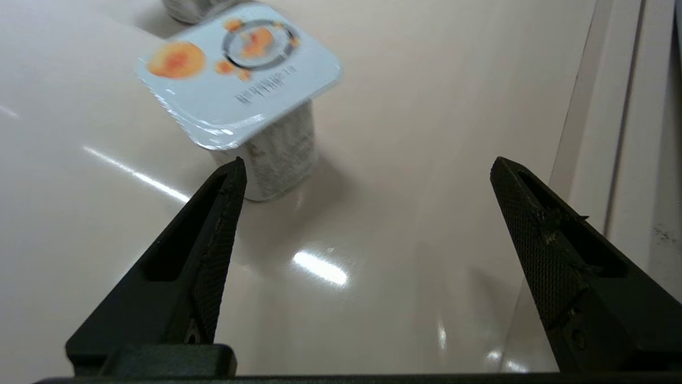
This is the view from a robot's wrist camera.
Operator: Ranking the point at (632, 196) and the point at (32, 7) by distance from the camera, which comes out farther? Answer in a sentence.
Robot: That's the point at (32, 7).
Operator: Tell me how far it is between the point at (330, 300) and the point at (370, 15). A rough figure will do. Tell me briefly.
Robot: Estimated: 21cm.
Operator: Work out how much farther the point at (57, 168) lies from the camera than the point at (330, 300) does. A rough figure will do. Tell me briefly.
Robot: About 4cm.
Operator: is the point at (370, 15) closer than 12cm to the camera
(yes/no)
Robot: No
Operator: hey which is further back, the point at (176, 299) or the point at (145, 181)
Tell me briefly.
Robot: The point at (145, 181), I'd say.
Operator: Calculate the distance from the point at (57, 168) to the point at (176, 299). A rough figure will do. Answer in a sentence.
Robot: It comes to 18cm.
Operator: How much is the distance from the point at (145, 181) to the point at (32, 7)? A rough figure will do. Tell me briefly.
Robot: Best guess: 21cm.
